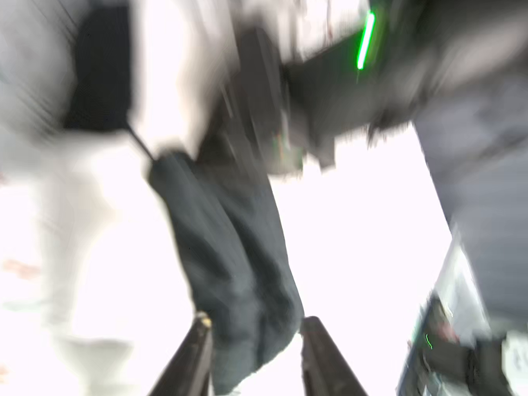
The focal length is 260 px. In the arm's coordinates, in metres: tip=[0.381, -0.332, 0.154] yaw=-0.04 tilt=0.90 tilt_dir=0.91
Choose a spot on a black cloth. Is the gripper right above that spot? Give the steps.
Black cloth: at (220, 204)
Spot straight below the gripper: (146, 284)
Gap right in the picture ≈ 0.026 m
Gap up in the picture ≈ 0.052 m
Picture right, in the arm's axes = (cos(yaw), sin(yaw)) = (cos(-0.04), sin(-0.04)) = (0.999, -0.040)
Picture up, in the arm's axes = (-sin(yaw), cos(yaw)) = (0.040, 0.999)
Move = gap right × picture right + gap up × picture up = 0.026 × (0.999, -0.040) + 0.052 × (0.040, 0.999) = (0.028, 0.051) m
New position = tip + move = (0.381, -0.332) + (0.028, 0.051) = (0.409, -0.281) m
Distance to move = √(0.028² + 0.051²) = 0.058 m
Lined up (within 0.02 m)? 0.058 ≥ 0.02, so no
